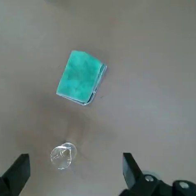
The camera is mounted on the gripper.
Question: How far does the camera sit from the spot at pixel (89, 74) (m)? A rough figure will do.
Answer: The camera is 0.47 m from the spot at pixel (89, 74).

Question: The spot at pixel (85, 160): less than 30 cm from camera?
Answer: no

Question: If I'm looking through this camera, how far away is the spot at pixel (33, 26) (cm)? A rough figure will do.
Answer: I'd say 52 cm.

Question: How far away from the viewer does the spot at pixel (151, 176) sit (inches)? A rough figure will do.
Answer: 5 in.

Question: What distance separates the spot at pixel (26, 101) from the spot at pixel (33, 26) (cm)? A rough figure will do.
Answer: Roughly 26 cm in a straight line.

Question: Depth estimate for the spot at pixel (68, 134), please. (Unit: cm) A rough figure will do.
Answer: Depth: 49 cm.

